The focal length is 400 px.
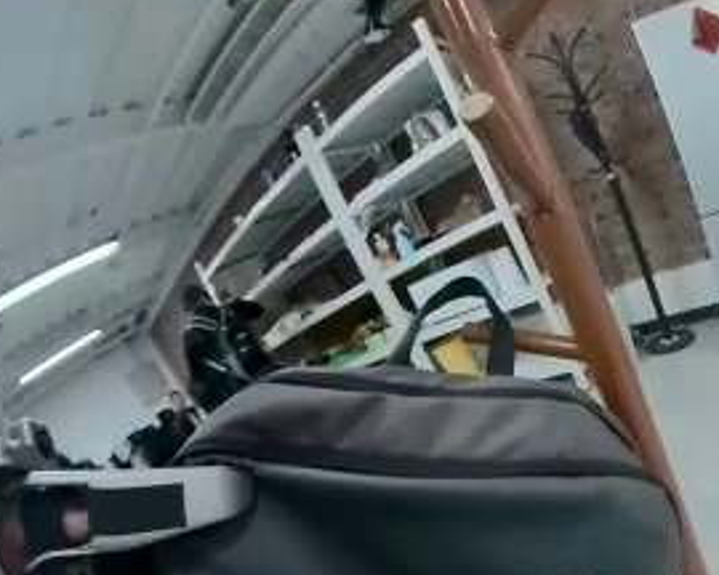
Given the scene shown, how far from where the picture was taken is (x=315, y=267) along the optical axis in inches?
145.45

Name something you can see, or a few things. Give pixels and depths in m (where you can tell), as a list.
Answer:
- backpack (400, 488): 0.180 m
- pole (507, 115)

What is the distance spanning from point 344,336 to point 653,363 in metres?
2.590

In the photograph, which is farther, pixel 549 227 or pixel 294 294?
pixel 294 294

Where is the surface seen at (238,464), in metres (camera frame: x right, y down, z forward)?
(-0.066, 0.084, 0.210)

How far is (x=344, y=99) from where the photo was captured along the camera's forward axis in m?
3.038

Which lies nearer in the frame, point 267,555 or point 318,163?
point 267,555

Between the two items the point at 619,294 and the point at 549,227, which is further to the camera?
the point at 619,294

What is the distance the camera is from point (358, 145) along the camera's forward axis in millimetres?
2678

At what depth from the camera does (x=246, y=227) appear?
3.164 meters

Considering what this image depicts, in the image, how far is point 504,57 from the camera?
24.0 cm

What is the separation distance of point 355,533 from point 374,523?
11mm

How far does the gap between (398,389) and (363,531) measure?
7.9cm

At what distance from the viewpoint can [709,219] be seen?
1.184 m

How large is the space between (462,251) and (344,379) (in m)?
2.453

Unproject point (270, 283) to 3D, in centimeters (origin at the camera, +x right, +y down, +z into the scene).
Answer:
(-64.0, -3.5, 323.3)

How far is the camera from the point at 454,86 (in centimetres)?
179.1

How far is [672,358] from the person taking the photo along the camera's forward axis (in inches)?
59.41
